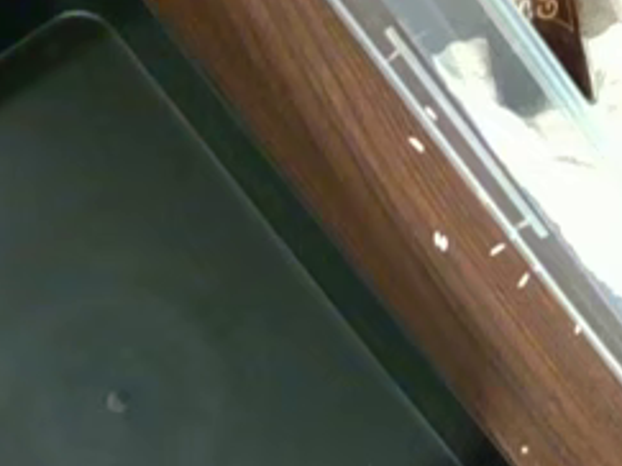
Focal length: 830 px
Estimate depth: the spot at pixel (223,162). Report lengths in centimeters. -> It's about 32.5 cm away.
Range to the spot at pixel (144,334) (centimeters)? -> The camera is 31.8 cm from the spot at pixel (144,334).
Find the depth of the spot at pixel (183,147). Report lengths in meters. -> I'd estimate 0.325 m.
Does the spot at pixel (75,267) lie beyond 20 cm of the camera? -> yes
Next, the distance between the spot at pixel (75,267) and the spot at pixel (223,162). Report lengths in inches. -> ~2.6 in
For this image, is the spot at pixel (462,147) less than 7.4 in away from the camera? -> no
